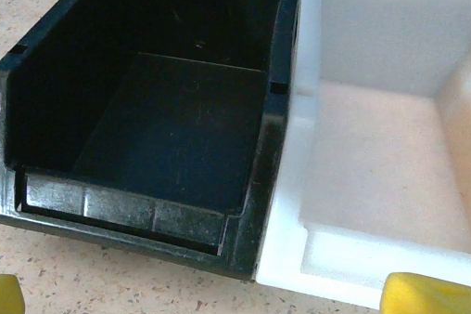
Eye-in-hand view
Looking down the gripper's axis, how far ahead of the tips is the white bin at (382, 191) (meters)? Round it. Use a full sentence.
Along where the gripper points, the separation between its tips and the white bin at (382, 191) is 0.11 m.

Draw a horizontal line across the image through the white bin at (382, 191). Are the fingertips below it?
Yes.

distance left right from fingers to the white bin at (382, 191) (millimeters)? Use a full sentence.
The arm's lateral step to align the jaws with the white bin at (382, 191) is 105 mm to the right.

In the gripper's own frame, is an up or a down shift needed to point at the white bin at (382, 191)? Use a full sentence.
To aim directly at the white bin at (382, 191), the end effector must shift, in its own frame, down.

